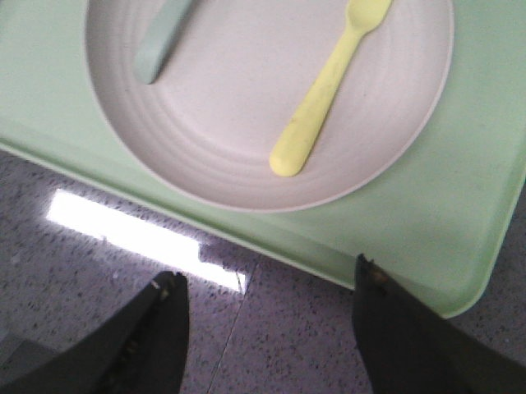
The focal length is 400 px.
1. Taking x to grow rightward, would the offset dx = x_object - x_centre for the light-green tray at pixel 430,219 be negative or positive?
Positive
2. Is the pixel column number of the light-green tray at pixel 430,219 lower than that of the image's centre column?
No
